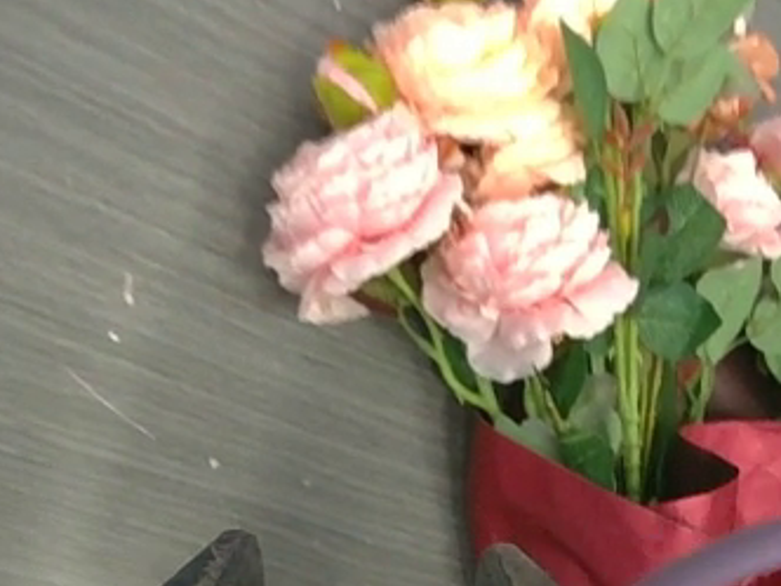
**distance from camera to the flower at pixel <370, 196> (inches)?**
12.9 inches or so.

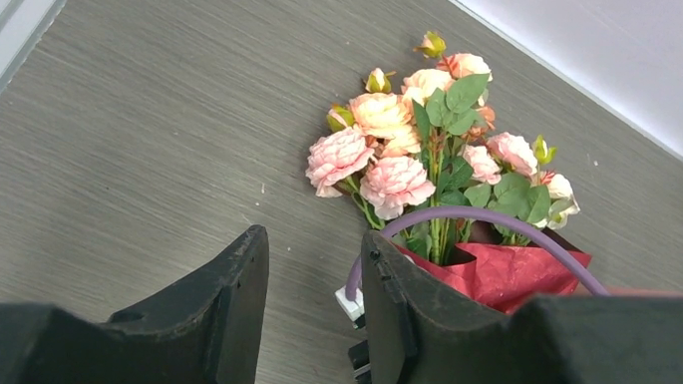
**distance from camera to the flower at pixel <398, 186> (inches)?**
16.6 inches or so.

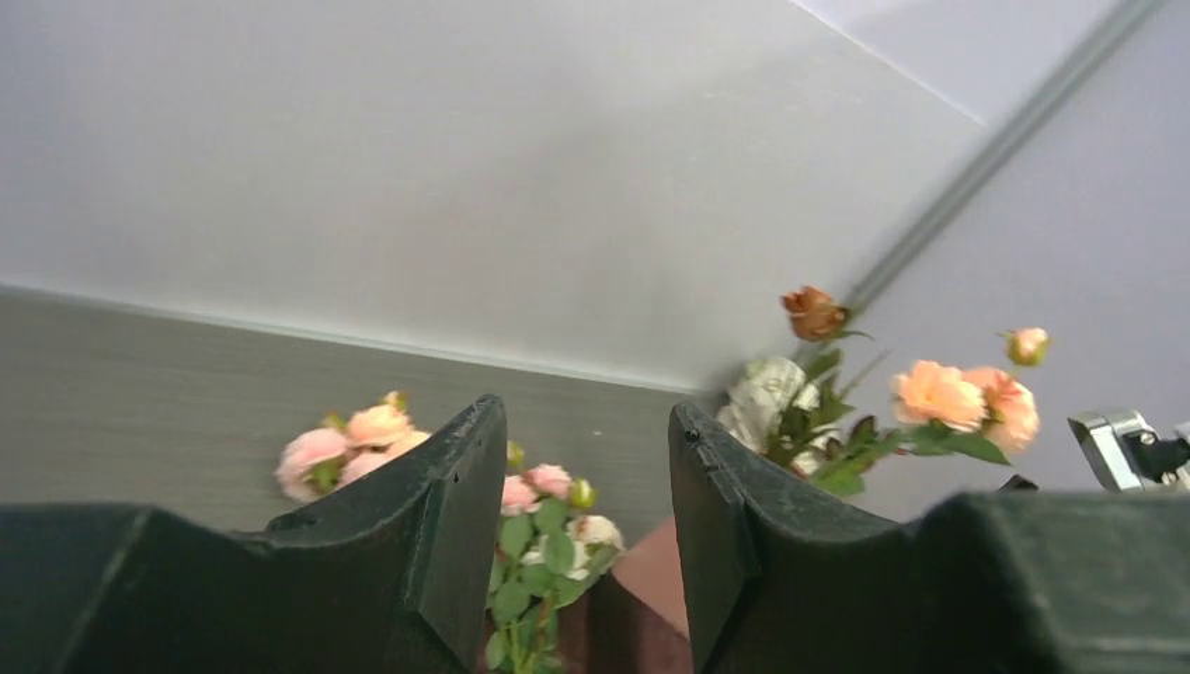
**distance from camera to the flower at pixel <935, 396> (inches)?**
19.2 inches or so.

